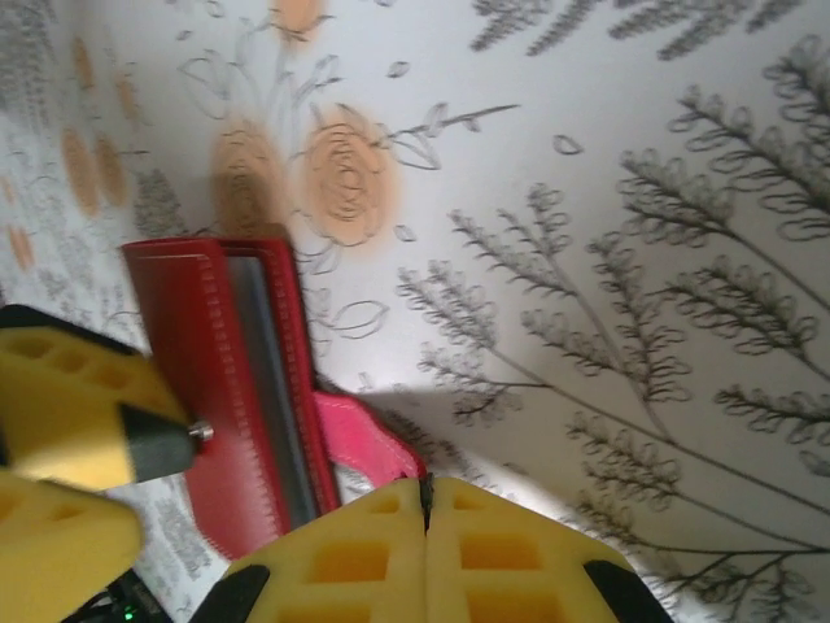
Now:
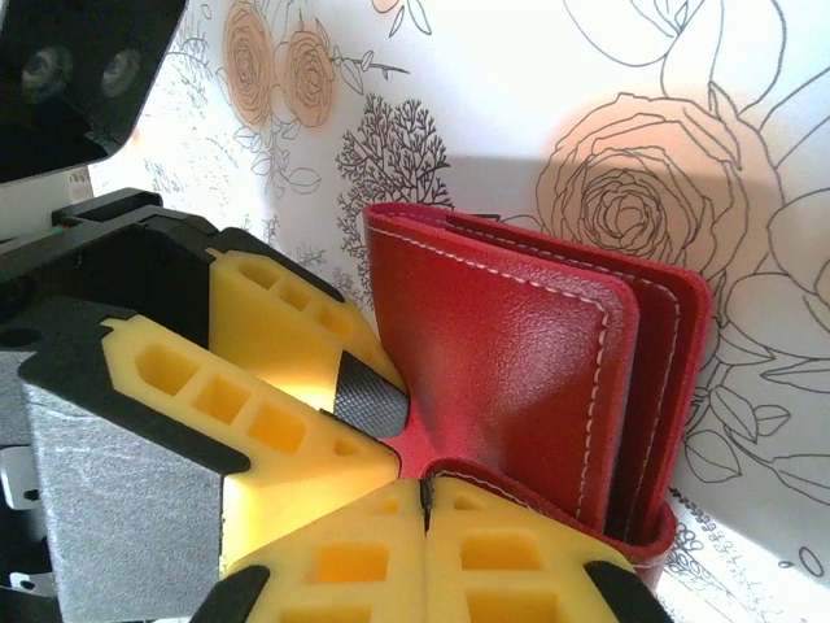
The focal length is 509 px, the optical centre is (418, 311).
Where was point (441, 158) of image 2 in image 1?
[175, 201]
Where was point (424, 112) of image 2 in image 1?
[161, 174]
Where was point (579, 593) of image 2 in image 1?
on the gripper
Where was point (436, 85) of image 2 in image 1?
[161, 155]
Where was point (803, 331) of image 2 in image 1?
[313, 239]
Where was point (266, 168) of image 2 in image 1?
[105, 245]
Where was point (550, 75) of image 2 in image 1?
[198, 134]
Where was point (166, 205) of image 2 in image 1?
[59, 305]
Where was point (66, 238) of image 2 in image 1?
out of view
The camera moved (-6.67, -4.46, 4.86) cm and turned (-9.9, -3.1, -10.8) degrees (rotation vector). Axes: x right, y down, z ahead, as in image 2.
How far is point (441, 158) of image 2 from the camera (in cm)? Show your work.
In image 1: (175, 201)
Lens distortion: small
Corrected for the turn = (175, 201) rotated by (9.9, 3.1, 10.8) degrees = (228, 65)
Shift in x = 228 - 441 = -213 px
Pixels from centre = 228 - 418 = -190 px
Depth = (focal length * move right - pixels from centre * move ahead) / shift = (509 * (-6.67) - (-190) * 4.86) / (-213) = (-3395.03 - (-923.4)) / (-213) = -2471.63 / (-213) = 11.6 cm
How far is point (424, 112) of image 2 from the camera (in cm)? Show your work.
In image 1: (161, 174)
Lens distortion: small
Corrected for the turn = (161, 174) rotated by (9.9, 3.1, 10.8) degrees = (217, 33)
Shift in x = 217 - 424 = -207 px
Pixels from centre = 217 - 418 = -201 px
Depth = (focal length * move right - pixels from centre * move ahead) / shift = (509 * (-6.67) - (-201) * 4.86) / (-207) = (-3395.03 - (-976.86)) / (-207) = -2418.17 / (-207) = 11.7 cm
